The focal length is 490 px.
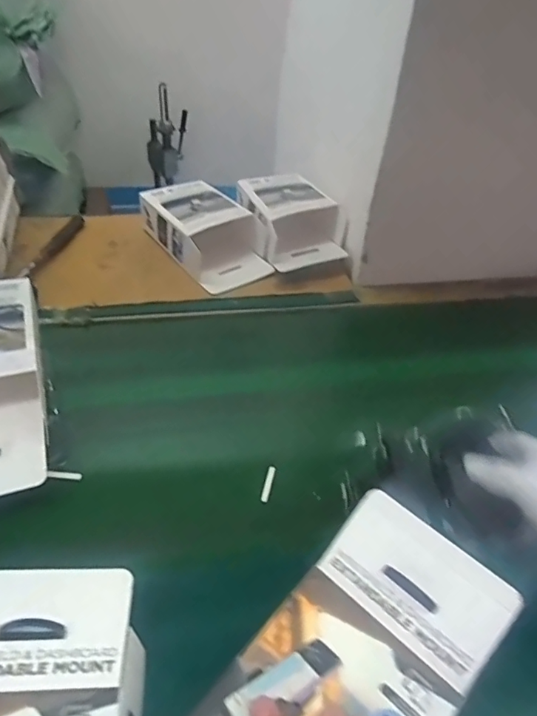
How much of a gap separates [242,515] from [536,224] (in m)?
1.31

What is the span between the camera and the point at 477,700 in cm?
41.5

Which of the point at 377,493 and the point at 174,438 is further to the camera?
the point at 174,438

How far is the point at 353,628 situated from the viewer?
37.4 cm

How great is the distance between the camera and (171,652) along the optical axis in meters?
0.43

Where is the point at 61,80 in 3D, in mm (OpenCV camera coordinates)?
(-968, -1297, 2302)

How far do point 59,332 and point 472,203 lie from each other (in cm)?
122.7

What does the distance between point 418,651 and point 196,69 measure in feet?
8.10

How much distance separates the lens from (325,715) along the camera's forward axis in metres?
0.33

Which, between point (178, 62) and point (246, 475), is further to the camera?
point (178, 62)

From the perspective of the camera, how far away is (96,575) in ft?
1.28

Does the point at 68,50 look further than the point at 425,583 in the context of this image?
Yes

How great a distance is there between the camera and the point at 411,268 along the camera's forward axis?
5.150ft

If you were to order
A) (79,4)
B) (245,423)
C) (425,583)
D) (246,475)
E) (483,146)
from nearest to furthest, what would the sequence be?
(425,583) → (246,475) → (245,423) → (483,146) → (79,4)

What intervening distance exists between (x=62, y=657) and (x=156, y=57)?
2495mm

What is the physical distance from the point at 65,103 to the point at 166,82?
0.51m

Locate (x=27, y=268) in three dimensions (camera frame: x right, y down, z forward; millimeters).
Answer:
(-391, -146, 799)

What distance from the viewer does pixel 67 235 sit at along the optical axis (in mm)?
896

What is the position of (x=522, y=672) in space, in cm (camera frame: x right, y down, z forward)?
(22.3, 27.6, 43.2)

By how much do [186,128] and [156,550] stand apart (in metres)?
2.40

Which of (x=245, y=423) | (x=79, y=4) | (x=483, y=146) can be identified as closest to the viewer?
(x=245, y=423)

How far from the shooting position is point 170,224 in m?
0.84

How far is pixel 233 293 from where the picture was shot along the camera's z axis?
0.82 metres
